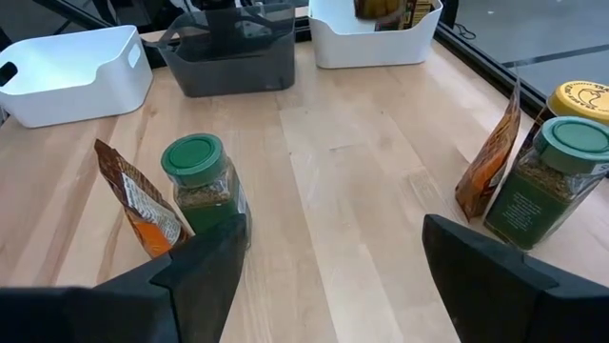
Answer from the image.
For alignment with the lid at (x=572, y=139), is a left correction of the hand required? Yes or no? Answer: No
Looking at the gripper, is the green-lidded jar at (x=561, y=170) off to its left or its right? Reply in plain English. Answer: From the hand's current position, the green-lidded jar at (x=561, y=170) is to the right.
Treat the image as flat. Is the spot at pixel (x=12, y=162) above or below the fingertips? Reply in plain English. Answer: The spot at pixel (x=12, y=162) appears above the fingertips in the image.
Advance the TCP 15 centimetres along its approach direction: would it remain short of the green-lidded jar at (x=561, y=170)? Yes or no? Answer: No
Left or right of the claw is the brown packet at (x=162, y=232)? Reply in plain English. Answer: The side of the gripper that the brown packet at (x=162, y=232) is on is the left.
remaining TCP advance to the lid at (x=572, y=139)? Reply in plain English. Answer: In the gripper's forward direction, the gap from the tips to the lid at (x=572, y=139) measures 99 millimetres.
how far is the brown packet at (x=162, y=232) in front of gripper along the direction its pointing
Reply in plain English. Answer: Looking down the gripper's axis, the fingertips are behind the brown packet at (x=162, y=232) by 100 millimetres.
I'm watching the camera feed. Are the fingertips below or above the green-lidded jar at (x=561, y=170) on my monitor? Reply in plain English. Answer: In the 2D image, the fingertips are below the green-lidded jar at (x=561, y=170).
